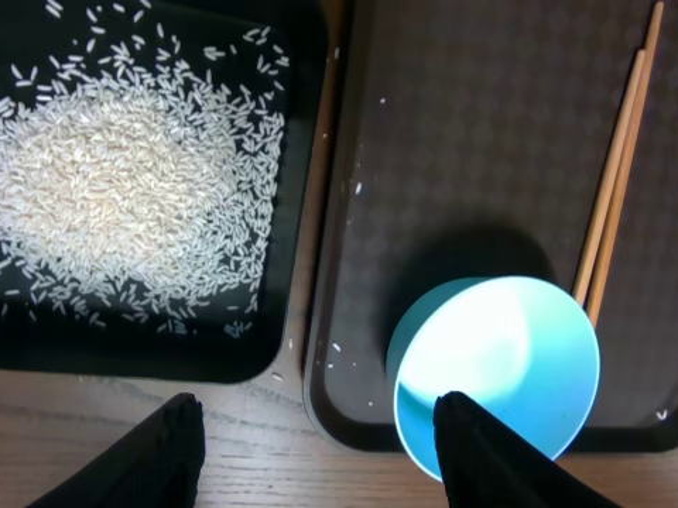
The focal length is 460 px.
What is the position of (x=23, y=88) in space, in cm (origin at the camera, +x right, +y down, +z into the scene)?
(-14.8, -7.8, 20.6)

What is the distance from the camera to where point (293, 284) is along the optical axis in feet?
0.838

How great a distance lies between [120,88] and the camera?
0.216m

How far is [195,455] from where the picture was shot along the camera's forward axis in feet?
0.294

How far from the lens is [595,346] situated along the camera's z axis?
0.254m

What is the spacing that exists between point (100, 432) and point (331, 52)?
0.786ft

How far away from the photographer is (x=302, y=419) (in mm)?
273

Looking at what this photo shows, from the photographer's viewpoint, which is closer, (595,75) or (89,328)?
(89,328)

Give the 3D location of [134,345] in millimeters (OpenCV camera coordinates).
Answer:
(-107, 48, 235)

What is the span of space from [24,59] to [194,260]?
122 mm

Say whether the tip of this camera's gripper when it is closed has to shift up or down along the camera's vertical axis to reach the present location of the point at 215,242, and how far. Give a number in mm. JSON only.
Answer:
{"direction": "up", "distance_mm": 40}

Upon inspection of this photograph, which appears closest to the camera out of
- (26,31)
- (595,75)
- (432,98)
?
(26,31)

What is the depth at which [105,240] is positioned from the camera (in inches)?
8.88

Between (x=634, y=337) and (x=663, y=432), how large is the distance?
0.256 feet

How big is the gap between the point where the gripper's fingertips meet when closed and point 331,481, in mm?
219

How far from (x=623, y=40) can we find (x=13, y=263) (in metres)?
0.360

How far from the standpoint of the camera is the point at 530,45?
0.265 meters

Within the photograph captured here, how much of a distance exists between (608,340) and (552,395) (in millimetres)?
70

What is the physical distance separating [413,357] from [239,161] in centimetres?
15.2

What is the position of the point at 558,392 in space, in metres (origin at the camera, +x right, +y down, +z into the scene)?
(0.128, 0.081, 0.273)

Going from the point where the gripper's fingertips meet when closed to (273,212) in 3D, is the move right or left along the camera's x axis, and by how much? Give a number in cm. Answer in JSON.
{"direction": "left", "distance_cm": 3.0}

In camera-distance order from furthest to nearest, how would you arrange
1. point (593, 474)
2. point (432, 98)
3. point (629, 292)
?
point (593, 474) → point (629, 292) → point (432, 98)

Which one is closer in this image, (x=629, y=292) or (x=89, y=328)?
(x=89, y=328)

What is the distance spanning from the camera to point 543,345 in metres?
0.279

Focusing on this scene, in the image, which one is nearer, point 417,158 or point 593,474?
point 417,158

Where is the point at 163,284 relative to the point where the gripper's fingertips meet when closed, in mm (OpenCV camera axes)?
(-87, -18, 142)

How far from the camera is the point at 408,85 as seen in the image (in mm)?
251
